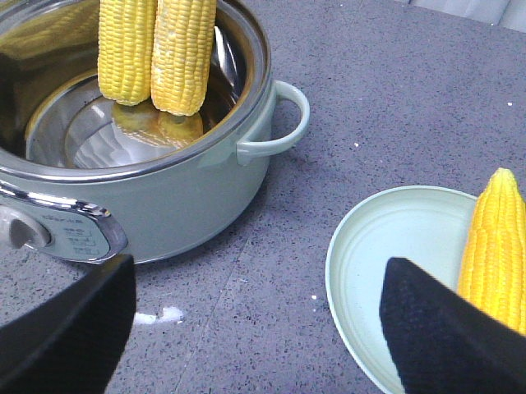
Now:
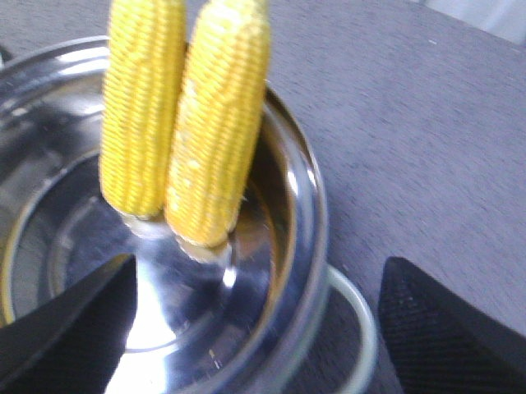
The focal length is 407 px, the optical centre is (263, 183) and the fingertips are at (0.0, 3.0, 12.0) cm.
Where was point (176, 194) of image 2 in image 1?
[160, 69]
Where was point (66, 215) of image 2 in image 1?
[70, 117]
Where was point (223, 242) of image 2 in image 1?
[196, 112]
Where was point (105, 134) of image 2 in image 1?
[103, 27]
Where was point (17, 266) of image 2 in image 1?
[33, 152]
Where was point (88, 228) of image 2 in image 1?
[89, 125]
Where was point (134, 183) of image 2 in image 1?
[127, 67]
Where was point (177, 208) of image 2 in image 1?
[161, 81]
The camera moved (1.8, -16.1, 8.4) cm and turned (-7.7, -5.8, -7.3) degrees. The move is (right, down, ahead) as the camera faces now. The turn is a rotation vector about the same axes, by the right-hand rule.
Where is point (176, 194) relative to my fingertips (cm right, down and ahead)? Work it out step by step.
Same point in image 1: (160, 69)
Lens distortion: small
Corrected for the turn = (160, 69) rotated by (7.7, 5.8, 7.3) degrees = (218, 0)
Shift in y = 0 - 194 = -194 px
Pixels from centre = 0 - 183 = -183 px
Depth = (focal length * move down - pixels from centre * move ahead) / shift = (407 * (-16.1) - (-183) * 8.4) / (-194) = (-6552.7 - (-1537.2)) / (-194) = -5015.5 / (-194) = 25.9 cm
Right of the camera = (x - centre x) * depth / focal length = (176 - 263) * 25.9 / 407 = -5.5 cm
Down from the camera = (y - centre y) * depth / focal length = (194 - 183) * 25.9 / 407 = 0.7 cm
Offset = (right, down, depth) - fingertips = (-5.5, 0.7, 25.9) - (0.0, 3.0, 12.0) = (-5.5, -2.3, 13.9) cm
Is that point where the fingertips would close? no
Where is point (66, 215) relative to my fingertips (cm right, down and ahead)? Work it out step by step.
Same point in image 1: (70, 117)
Lens distortion: small
Corrected for the turn = (70, 117) rotated by (7.7, 5.8, 7.3) degrees = (126, 42)
Shift in y = 42 - 215 = -173 px
Pixels from centre = 42 - 183 = -141 px
Depth = (focal length * move down - pixels from centre * move ahead) / shift = (407 * (-16.1) - (-141) * 8.4) / (-173) = (-6552.7 - (-1184.4)) / (-173) = -5368.3 / (-173) = 31.0 cm
Right of the camera ~ -14.8 cm
Down from the camera ~ 2.4 cm
Offset = (right, down, depth) - fingertips = (-14.8, 2.4, 31.0) - (0.0, 3.0, 12.0) = (-14.8, -0.6, 19.0) cm
Is that point where the fingertips would close? no
